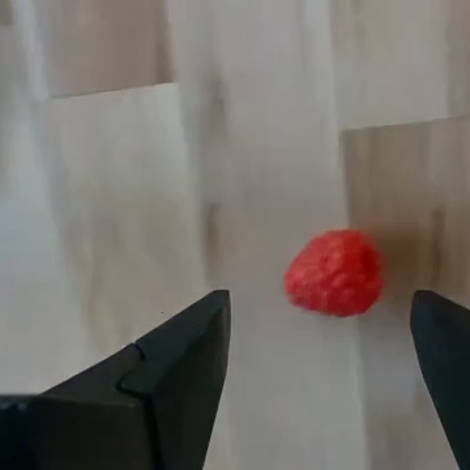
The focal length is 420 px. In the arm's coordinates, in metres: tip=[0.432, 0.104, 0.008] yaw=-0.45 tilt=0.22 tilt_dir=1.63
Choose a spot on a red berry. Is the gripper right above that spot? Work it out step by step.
Red berry: at (333, 273)
Going straight down, the gripper lands at: (330, 312)
Gap right in the image ≈ 0.001 m
Gap up in the image ≈ 0.012 m
Image right, in the arm's axes = (cos(yaw), sin(yaw)) = (cos(-0.45), sin(-0.45)) = (0.900, -0.435)
Image up, in the arm's axes = (-sin(yaw), cos(yaw)) = (0.435, 0.900)
Move = gap right × image right + gap up × image up = 0.001 × (0.900, -0.435) + 0.012 × (0.435, 0.900) = (0.006, 0.010) m
Goal = tip + move = (0.432, 0.104) + (0.006, 0.010) = (0.438, 0.114) m
Distance to move = √(0.006² + 0.010²) = 0.012 m
Lined up (within 0.02 m)? 0.012 < 0.02, so yes
